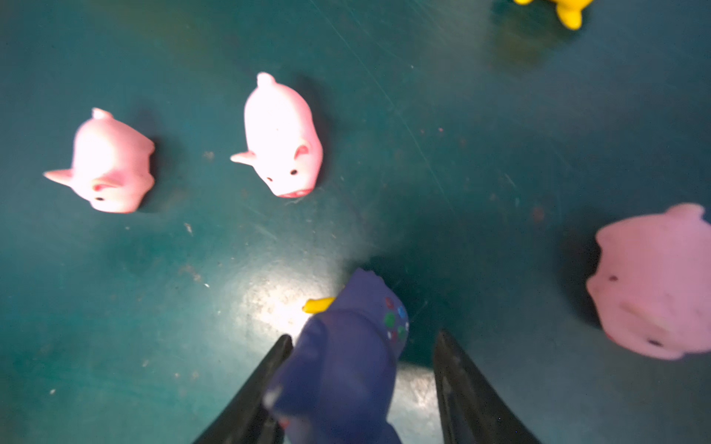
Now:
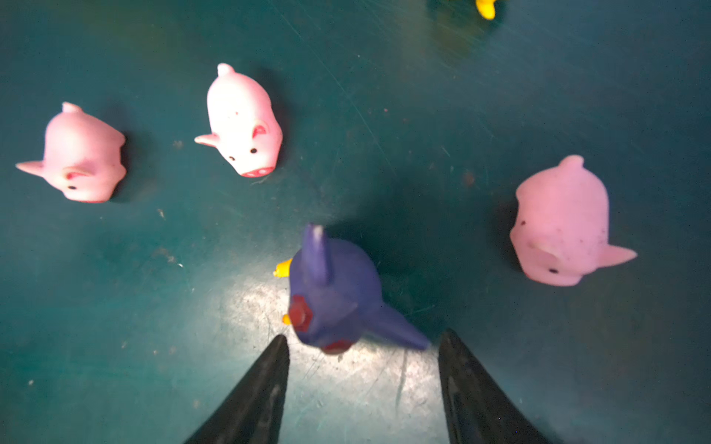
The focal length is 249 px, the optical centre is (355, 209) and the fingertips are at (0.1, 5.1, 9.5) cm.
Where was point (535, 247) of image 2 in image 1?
[633, 312]
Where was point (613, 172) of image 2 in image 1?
out of view
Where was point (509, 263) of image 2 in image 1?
[582, 316]
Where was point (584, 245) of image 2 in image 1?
[703, 319]
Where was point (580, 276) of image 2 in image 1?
[686, 352]
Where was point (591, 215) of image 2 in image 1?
out of view
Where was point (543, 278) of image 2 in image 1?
[634, 345]
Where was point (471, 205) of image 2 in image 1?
[539, 245]
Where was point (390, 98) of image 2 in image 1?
[446, 116]
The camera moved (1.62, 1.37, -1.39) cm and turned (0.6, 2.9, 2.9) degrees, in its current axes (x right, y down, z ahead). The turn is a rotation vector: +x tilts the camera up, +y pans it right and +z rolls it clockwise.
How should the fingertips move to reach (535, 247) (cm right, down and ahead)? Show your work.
Match in image 1: (633, 312)
Lens distortion: small
Corrected for the turn = (633, 312) rotated by (-0.6, -2.9, -2.9) degrees = (612, 296)
Shift in x = 612 - 535 = 77 px
Pixels from centre = 612 - 355 = 257 px
Depth = (focal length * move right - pixels from centre * move ahead) / shift = (249 * 1.62 - 257 * (-1.39)) / 77 = (403.38 - (-357.23)) / 77 = 760.61 / 77 = 9.9 cm
Right of the camera = (x - centre x) * depth / focal length = (535 - 355) * 9.9 / 249 = 7.2 cm
Down from the camera = (y - centre y) * depth / focal length = (247 - 209) * 9.9 / 249 = 1.5 cm
From the fingertips = (right, down, depth) - fingertips = (7.2, 1.5, 9.9) - (0.1, 5.1, 9.5) = (7.1, -3.6, 0.4) cm
Is that point where the fingertips would close? no
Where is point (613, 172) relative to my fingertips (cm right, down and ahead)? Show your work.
Match in image 1: out of view, so can't triangulate
Estimated depth ~ 11.7 cm
Right of the camera ~ 12.1 cm
Down from the camera ~ -1.5 cm
From the fingertips = (right, down, depth) - fingertips = (12.1, -1.5, 11.7) - (0.1, 5.1, 9.5) = (12.0, -6.6, 2.2) cm
Is that point where the fingertips would close? no
